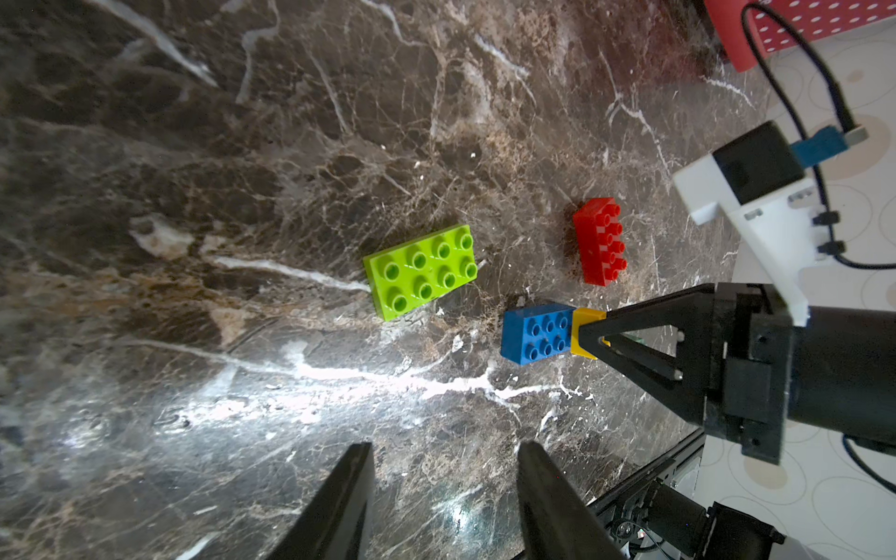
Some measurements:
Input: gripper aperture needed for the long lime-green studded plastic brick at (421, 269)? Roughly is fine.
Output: Around 3 cm, I'd say.
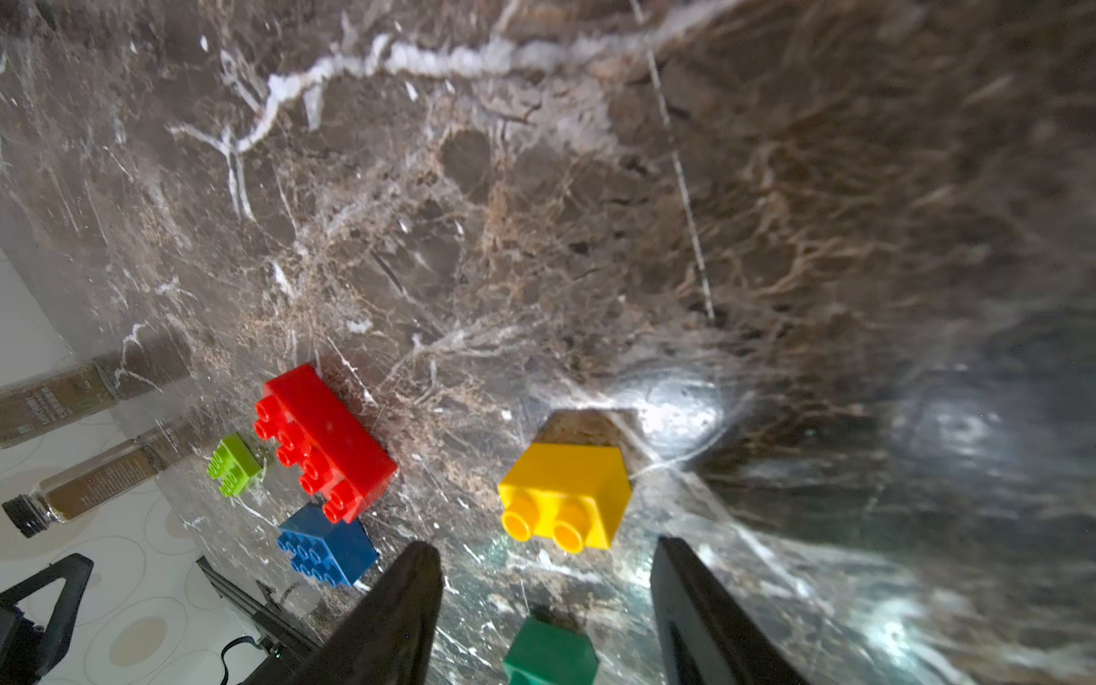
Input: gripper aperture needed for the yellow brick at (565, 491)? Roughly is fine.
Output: Around 4 cm, I'd say.
